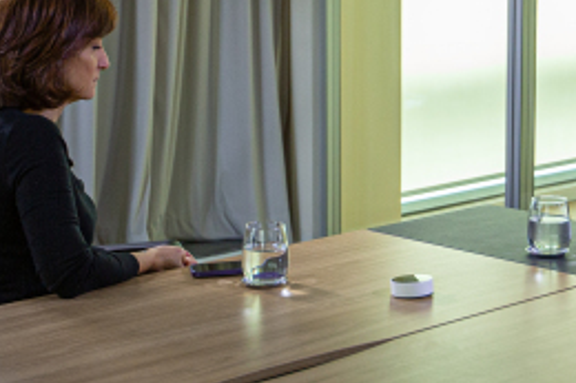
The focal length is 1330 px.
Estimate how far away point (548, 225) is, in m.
2.811
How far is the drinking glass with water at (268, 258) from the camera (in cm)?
256.6
